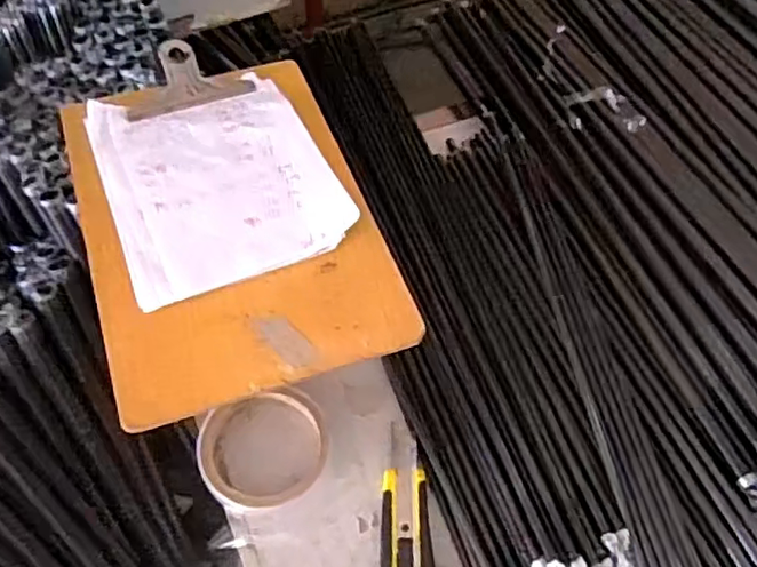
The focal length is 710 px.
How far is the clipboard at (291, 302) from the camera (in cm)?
49.9
